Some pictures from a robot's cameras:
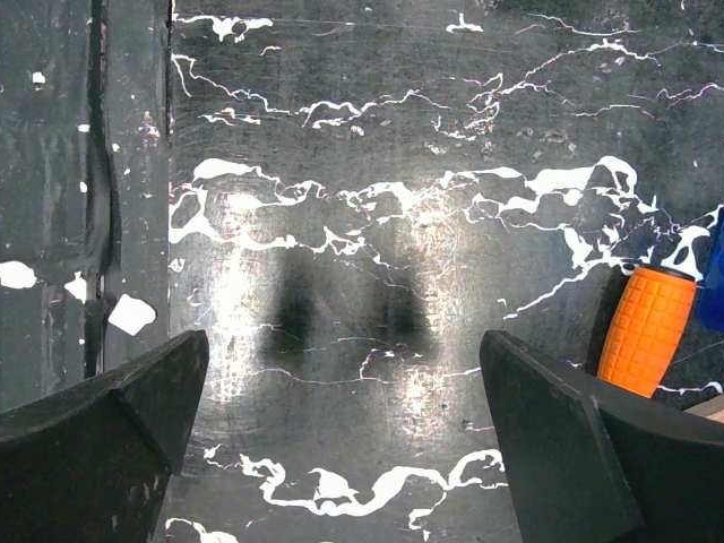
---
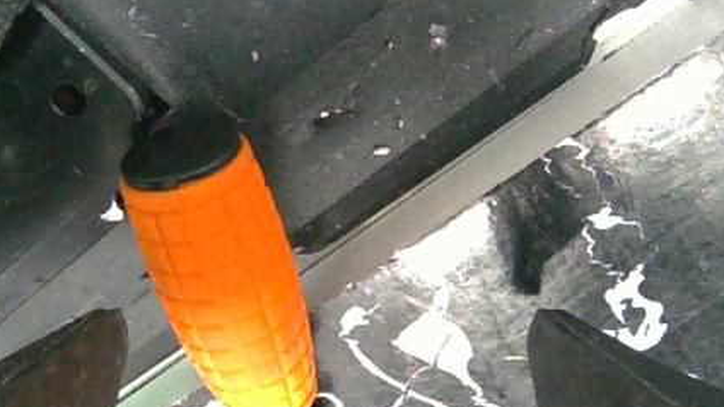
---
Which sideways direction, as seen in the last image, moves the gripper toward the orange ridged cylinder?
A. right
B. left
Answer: B
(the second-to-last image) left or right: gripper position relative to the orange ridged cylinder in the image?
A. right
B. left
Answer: B
